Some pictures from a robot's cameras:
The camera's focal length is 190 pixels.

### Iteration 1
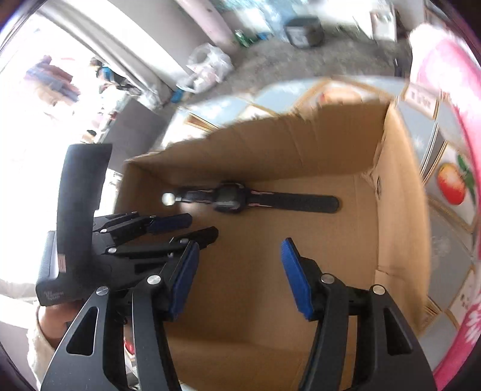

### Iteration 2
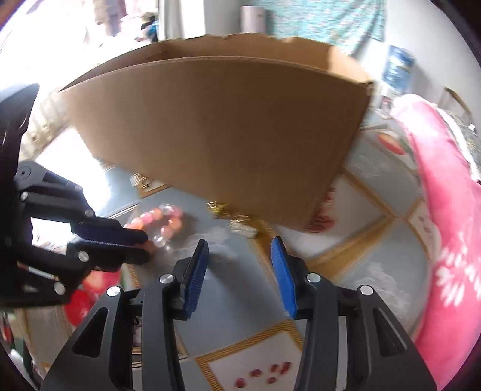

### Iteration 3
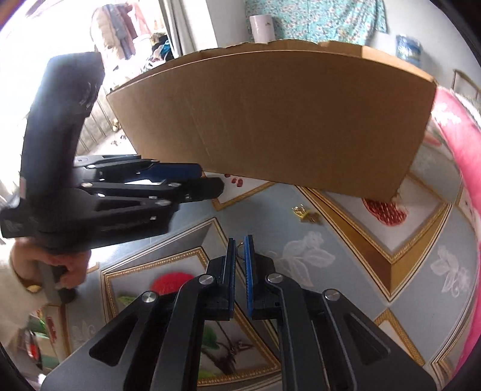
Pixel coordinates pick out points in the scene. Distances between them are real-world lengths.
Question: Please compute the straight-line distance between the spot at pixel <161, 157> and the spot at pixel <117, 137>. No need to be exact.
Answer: around 6 feet

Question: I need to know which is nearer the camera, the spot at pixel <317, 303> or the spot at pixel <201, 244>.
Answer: the spot at pixel <317, 303>

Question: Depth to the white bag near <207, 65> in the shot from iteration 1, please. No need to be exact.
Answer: around 4 feet

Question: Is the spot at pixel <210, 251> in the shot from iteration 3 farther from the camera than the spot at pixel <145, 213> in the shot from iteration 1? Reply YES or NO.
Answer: NO

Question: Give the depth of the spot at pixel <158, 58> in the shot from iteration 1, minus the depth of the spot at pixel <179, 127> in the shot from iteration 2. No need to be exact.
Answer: 3 feet

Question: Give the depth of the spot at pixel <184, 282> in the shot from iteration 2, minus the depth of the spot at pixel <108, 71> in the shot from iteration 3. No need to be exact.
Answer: -4 feet

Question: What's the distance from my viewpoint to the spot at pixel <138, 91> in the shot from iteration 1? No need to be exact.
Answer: around 5 feet

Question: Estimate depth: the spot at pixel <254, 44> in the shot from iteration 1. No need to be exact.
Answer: around 4 feet

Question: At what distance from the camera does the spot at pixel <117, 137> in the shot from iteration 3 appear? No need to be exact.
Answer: around 5 feet

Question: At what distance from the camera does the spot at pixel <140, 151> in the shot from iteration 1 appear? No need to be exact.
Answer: around 5 feet

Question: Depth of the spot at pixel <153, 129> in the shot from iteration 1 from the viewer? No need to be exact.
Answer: around 5 feet

